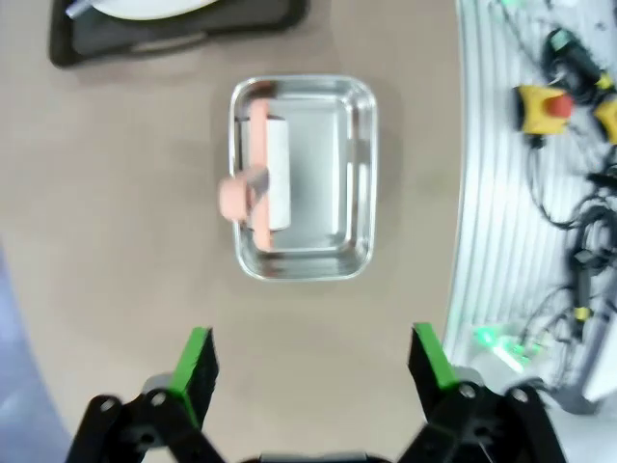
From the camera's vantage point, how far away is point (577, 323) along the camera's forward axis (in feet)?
2.025

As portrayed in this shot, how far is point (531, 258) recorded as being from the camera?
0.578 m

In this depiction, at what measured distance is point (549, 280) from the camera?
23.50 inches

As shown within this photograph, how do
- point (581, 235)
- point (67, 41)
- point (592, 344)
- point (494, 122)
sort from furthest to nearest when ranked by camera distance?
point (592, 344), point (581, 235), point (494, 122), point (67, 41)

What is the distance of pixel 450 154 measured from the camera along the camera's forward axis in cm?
36.4

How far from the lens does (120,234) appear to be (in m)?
0.361

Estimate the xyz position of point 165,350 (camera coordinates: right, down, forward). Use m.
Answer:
(-0.180, 0.144, 0.405)

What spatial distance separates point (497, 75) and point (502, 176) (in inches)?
6.80

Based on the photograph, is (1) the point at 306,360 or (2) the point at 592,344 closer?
(1) the point at 306,360

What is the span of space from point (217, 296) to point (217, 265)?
3.8 cm

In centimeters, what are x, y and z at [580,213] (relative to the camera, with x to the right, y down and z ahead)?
(55.4, -4.8, 55.6)

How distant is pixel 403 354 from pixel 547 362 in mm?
389

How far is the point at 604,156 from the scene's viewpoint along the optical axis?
0.532 metres

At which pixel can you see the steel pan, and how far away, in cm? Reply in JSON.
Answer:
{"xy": [304, 177], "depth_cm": 36.0}

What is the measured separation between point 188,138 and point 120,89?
99 mm

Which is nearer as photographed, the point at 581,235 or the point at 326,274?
the point at 326,274

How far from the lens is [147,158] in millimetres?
342

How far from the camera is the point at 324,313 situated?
0.406m
